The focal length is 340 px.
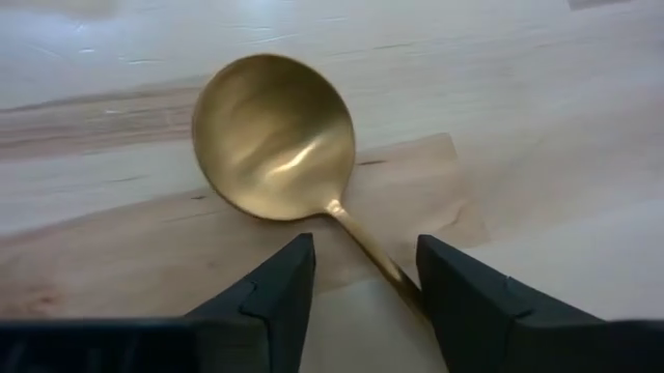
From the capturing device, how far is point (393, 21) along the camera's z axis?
0.439 ft

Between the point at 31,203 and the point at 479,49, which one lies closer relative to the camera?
the point at 31,203

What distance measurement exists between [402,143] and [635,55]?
0.114m

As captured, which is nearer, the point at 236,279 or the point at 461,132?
the point at 236,279

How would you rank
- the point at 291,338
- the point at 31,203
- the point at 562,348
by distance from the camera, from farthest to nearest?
the point at 31,203 > the point at 291,338 > the point at 562,348

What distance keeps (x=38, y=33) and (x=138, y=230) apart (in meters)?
0.081

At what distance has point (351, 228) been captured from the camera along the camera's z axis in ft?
0.356

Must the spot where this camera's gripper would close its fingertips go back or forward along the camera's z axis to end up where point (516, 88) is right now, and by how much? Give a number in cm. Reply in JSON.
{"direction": "forward", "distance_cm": 2.2}

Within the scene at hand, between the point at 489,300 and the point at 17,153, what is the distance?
0.142 m

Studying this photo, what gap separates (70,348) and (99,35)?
4.91 inches

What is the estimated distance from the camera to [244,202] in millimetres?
99

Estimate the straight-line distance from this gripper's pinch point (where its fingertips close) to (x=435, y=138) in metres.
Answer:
0.048

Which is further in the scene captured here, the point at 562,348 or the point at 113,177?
the point at 113,177

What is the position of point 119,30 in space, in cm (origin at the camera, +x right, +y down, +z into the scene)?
(-7.8, -5.8, 12.1)

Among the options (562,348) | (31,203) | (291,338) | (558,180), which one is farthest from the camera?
(558,180)

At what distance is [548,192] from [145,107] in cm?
14.6

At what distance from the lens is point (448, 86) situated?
12.9 centimetres

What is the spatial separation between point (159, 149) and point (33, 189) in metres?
0.039

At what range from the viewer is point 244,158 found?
101 mm

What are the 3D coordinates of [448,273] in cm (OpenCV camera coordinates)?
(2.8, 2.0, 8.2)

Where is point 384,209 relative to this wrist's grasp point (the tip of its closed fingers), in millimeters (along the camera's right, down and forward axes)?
(7, -12, 5)

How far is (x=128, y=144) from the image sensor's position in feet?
0.364

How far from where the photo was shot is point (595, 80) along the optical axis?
13.7 centimetres

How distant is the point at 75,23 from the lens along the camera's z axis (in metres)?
0.120

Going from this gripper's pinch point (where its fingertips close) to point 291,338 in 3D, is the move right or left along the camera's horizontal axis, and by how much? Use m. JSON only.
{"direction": "left", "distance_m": 0.020}

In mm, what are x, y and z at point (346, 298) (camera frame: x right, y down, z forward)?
(3, 35, 106)

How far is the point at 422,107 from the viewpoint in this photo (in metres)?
0.125
